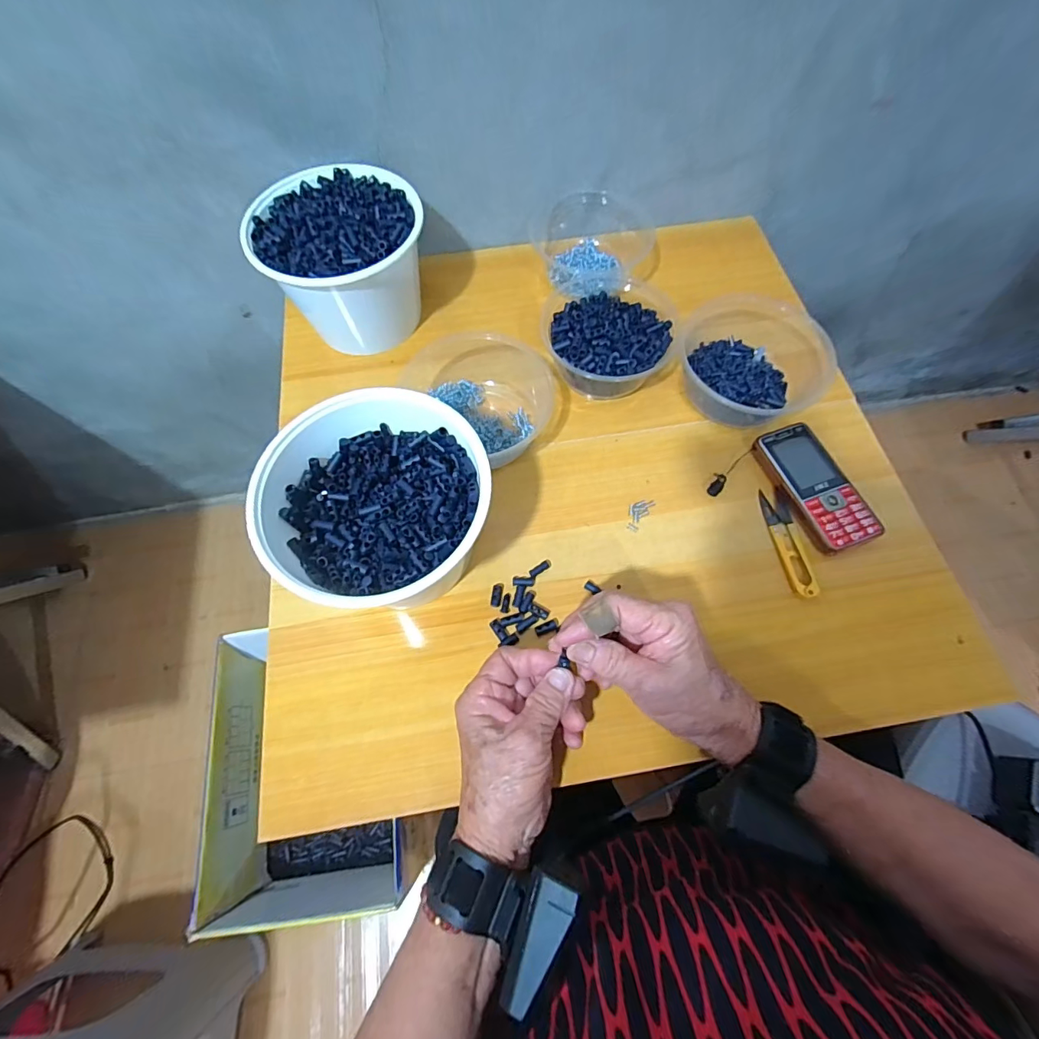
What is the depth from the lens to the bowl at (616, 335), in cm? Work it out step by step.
Opposite edges: (545, 341), (674, 341)
True size across the view ≈ 13.4 cm
Size in pixels = 674 - 545 = 129 px
Focal length ≈ 470 px
Depth = focal length × true size / size in pixels = 470 × 13.4 / 129 = 48.8 cm
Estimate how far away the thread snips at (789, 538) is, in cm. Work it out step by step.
Opposite edges: (761, 491), (805, 598)
True size across the view ≈ 10.5 cm
Size in pixels = √((805 - 761)² + (598 - 491)²) = 116 px
Depth = focal length × true size / size in pixels = 470 × 10.5 / 116 = 42.5 cm
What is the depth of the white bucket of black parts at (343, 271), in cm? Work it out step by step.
Opposite edges: (349, 163), (348, 355)
True size across the view ≈ 20.6 cm
Size in pixels = √((349 - 348)² + (355 - 163)²) = 192 px
Depth = focal length × true size / size in pixels = 470 × 20.6 / 192 = 50.4 cm
